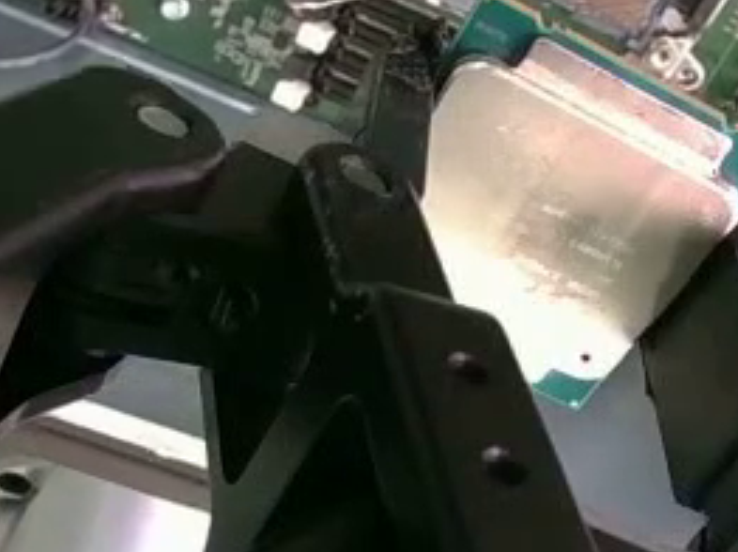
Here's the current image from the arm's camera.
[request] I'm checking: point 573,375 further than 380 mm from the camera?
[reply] no
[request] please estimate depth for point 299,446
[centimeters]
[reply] 9.7 cm
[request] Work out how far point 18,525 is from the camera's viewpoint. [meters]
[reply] 0.436 m
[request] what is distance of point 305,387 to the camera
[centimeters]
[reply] 9.9 cm
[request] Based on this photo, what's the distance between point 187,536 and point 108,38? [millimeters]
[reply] 199 mm
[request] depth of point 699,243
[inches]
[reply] 5.8 in
